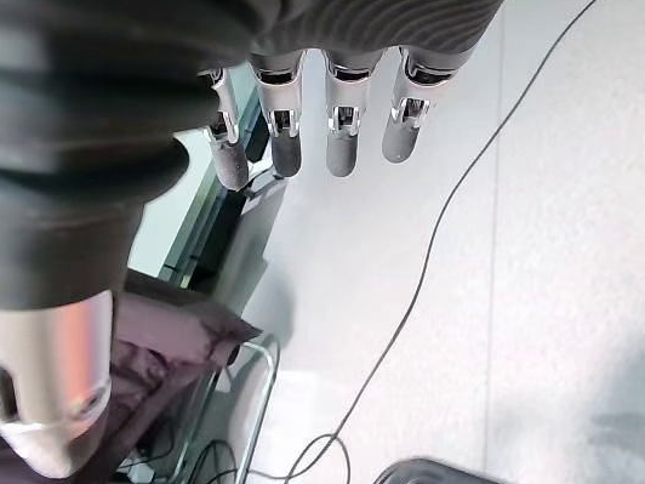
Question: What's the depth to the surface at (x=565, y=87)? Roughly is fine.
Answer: 0.72 meters

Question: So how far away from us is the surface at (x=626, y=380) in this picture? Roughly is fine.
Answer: 0.46 meters

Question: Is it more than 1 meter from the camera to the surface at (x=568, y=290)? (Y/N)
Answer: N

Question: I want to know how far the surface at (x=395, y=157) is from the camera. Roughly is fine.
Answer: 0.19 meters

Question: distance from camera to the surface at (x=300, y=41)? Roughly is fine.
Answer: 0.08 meters

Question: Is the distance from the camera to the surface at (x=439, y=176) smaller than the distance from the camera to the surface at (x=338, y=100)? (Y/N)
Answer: N

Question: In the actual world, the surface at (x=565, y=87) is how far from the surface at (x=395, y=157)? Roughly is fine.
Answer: 0.70 meters

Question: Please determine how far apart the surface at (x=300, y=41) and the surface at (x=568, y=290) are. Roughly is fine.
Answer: 0.61 meters

